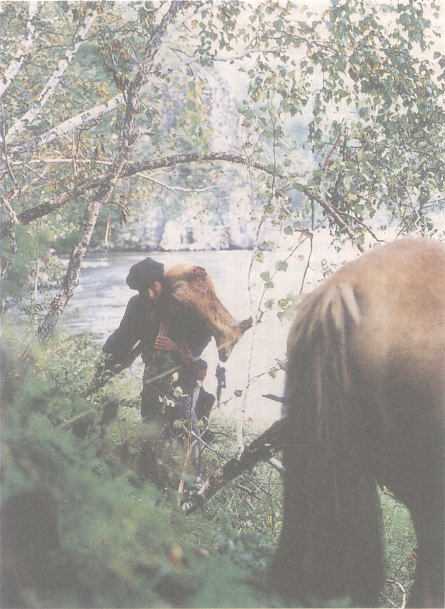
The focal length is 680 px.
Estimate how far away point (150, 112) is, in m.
4.917
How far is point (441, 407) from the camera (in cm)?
396.2
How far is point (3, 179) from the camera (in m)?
5.010
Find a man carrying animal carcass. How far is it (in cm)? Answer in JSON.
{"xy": [163, 352], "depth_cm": 480.9}
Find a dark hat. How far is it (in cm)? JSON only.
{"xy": [144, 274], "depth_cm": 483.3}
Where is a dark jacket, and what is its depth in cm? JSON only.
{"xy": [148, 331], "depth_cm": 482.3}
